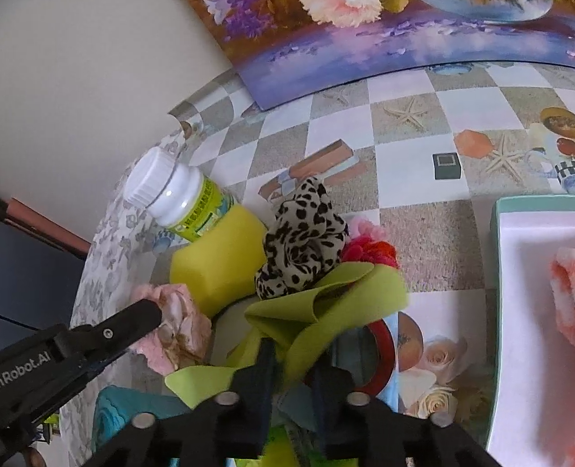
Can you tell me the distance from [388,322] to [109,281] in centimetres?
42.8

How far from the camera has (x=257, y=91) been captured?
0.31 metres

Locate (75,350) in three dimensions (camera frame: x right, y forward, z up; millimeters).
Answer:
(-80, 73, -40)

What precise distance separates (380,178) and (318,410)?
0.553ft

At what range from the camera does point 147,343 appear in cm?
13.3

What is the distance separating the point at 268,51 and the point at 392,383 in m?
0.33

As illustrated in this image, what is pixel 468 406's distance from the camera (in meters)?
0.10

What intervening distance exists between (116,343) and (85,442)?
398mm

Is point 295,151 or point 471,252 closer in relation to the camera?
point 471,252

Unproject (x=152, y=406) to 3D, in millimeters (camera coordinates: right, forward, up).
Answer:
(-89, 136, -109)

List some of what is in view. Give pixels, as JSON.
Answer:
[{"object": "green cloth", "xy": [323, 307]}]

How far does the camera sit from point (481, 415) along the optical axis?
0.306ft

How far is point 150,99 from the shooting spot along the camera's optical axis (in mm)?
455

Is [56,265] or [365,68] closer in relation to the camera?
[365,68]

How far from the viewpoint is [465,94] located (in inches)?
7.36

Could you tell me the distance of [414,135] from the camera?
0.646 ft

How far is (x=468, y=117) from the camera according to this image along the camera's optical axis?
17.7 centimetres

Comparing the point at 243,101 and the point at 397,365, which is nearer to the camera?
the point at 397,365
